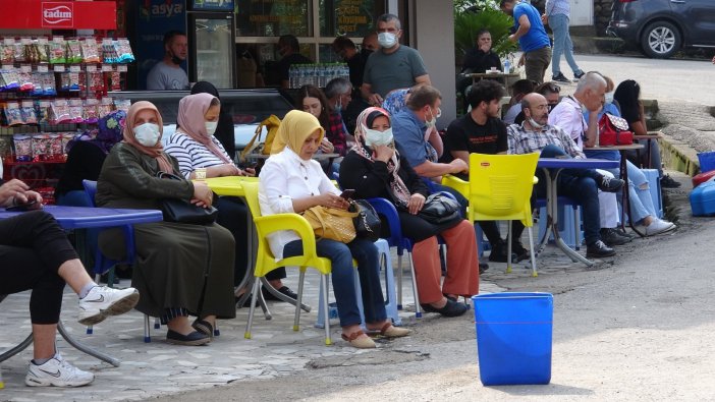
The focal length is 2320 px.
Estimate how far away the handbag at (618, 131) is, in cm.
2007.6
